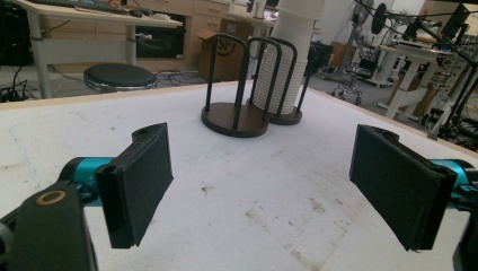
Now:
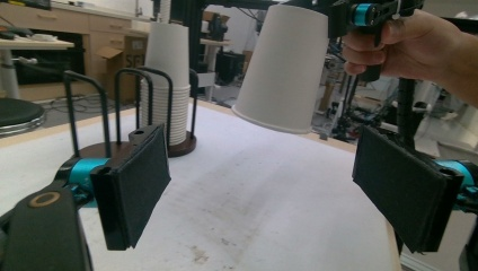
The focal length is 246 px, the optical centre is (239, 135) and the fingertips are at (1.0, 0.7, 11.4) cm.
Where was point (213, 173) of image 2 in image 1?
[320, 145]
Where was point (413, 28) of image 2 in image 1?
out of view
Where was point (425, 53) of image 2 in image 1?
out of view
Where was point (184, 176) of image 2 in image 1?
[294, 143]
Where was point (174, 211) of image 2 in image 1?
[289, 167]
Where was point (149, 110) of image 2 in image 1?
[272, 77]
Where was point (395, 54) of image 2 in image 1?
out of view
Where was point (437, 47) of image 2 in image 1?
out of view
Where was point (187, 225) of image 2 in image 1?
[303, 180]
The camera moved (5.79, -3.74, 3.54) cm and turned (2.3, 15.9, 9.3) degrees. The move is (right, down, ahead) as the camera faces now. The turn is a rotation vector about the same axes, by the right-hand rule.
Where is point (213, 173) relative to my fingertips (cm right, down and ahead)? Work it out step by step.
In image 1: (320, 145)
Lens distortion: small
With the camera's turn undone = (320, 145) rotated by (-2.3, -15.9, -9.3) degrees = (251, 147)
Shift in x = 251 - 213 = 38 px
Pixels from centre = 251 - 239 = 12 px
Depth = (focal length · move right - pixels from centre · move ahead) / shift = (246 · 5.79 - 12 · 3.54) / 38 = (1424.34 - 42.48) / 38 = 1381.86 / 38 = 36.4 cm
Right of the camera = (x - centre x) · depth / focal length = (213 - 239) · 36.4 / 246 = -3.8 cm
Down from the camera = (y - centre y) · depth / focal length = (173 - 135) · 36.4 / 246 = 5.6 cm
From the fingertips = (right, down, depth) - fingertips = (-3.8, 5.6, 36.4) - (1.0, 0.7, 11.4) = (-4.8, 4.9, 25.0) cm
Would the fingertips close on that exact spot? no
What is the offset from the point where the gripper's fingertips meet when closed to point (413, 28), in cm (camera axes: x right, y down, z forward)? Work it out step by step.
In image 1: out of view, so can't triangulate
Depth by eye ≈ 21.7 cm
Right of the camera ≈ 15.6 cm
Down from the camera ≈ -9.5 cm
From the fingertips = (right, down, depth) - fingertips = (15.6, -9.5, 21.7) - (1.0, 0.7, 11.4) = (14.6, -10.2, 10.3) cm
Would the fingertips close on that exact spot? no
